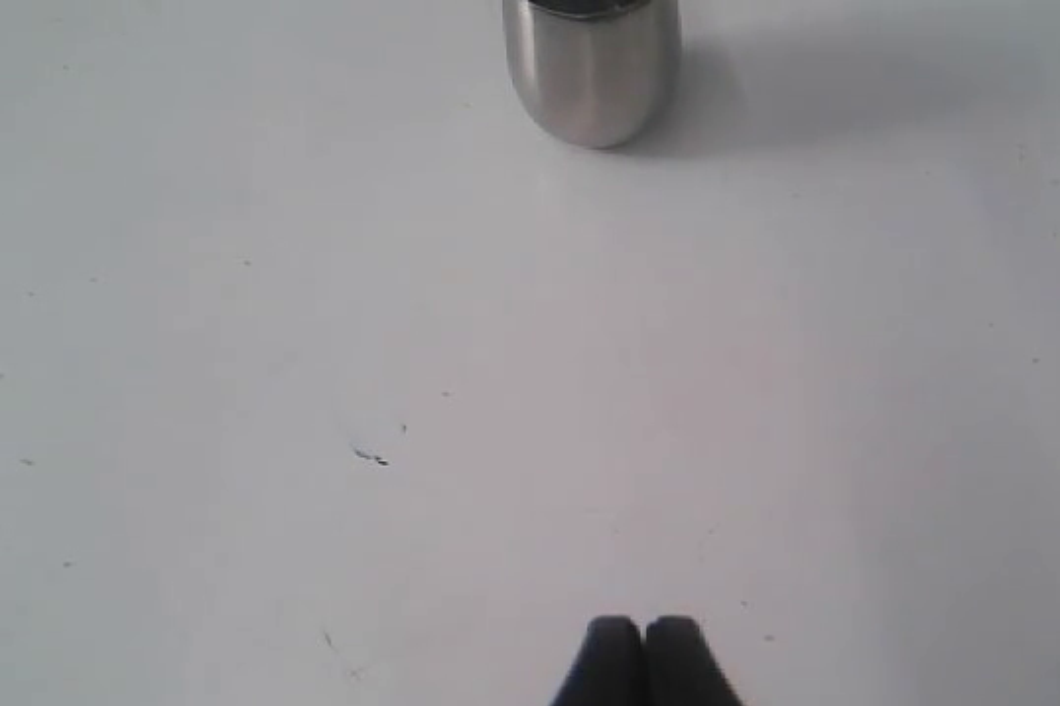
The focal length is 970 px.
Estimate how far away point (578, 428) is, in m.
0.369
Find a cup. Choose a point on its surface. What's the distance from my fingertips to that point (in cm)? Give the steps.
Where the fingertips would meet: at (641, 688), depth ≈ 12.0 cm
Cup: at (594, 66), depth ≈ 38.3 cm
Ahead = object depth - fingertip depth = 38.3 - 12.0 = 26.3 cm
Right of the fingertips ≈ -1.5 cm
Down from the fingertips ≈ -17.5 cm
Straight-line distance = sqrt(ahead^2 + right^2 + down^2) = sqrt(26.3^2 + (-1.5)^2 + (-17.5)^2) = 31.6 cm
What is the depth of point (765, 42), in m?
0.463
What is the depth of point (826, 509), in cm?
35.1
